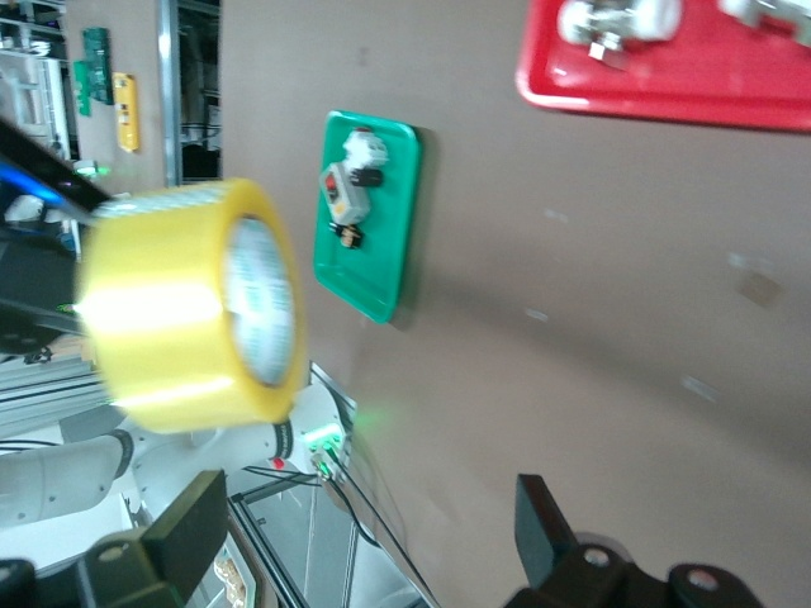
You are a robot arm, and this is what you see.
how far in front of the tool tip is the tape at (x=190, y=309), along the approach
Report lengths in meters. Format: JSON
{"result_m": 0.010}
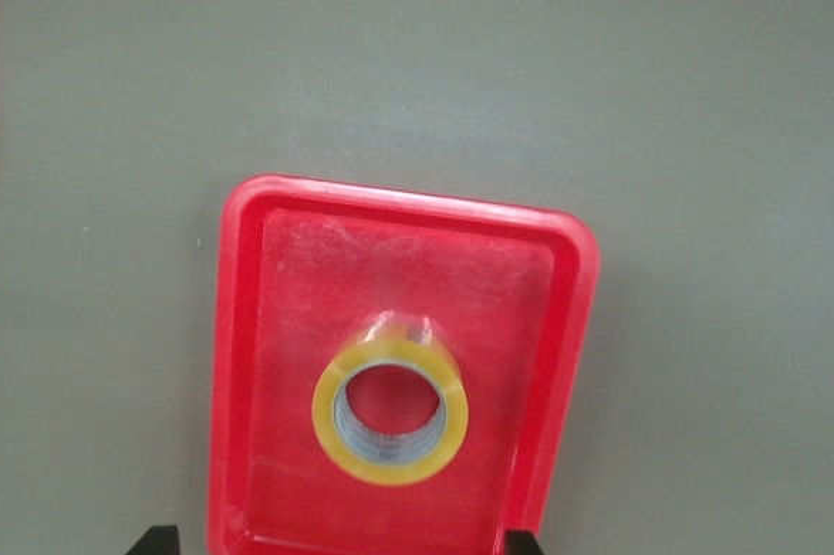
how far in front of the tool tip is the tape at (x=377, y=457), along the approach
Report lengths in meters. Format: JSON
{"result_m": 0.245}
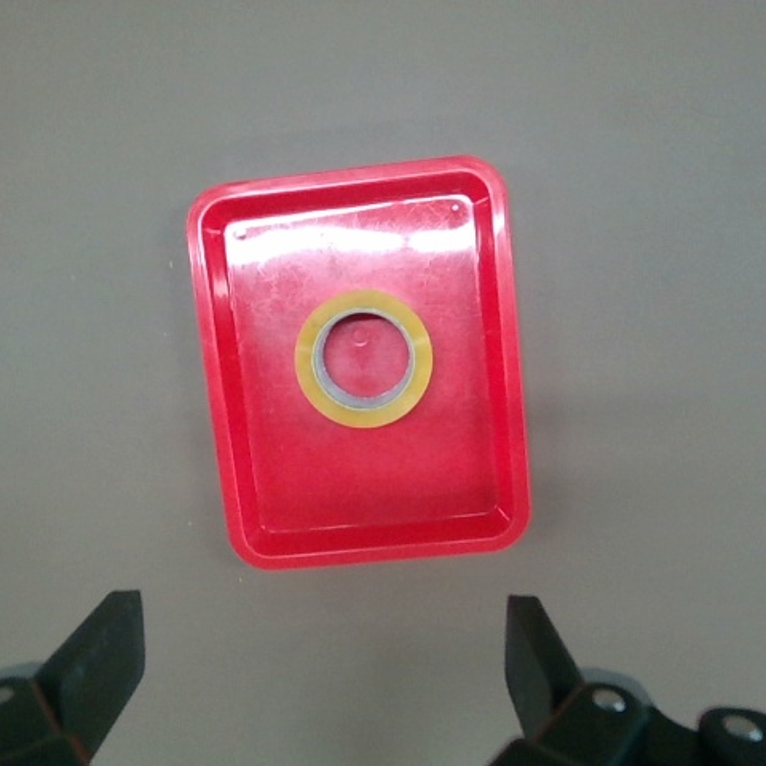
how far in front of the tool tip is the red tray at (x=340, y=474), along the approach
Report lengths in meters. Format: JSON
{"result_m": 0.394}
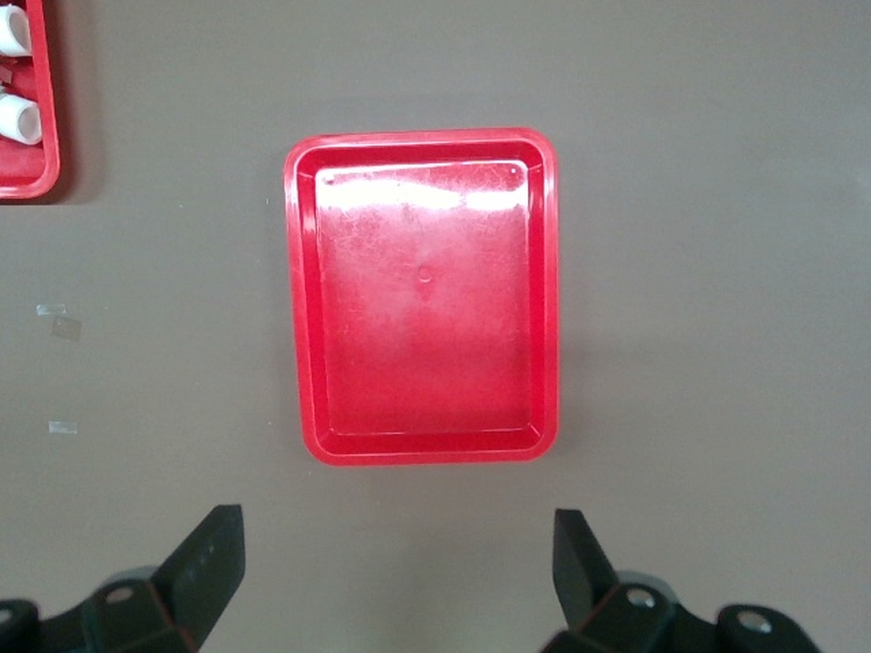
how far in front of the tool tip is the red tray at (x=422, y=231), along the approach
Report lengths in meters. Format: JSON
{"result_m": 0.397}
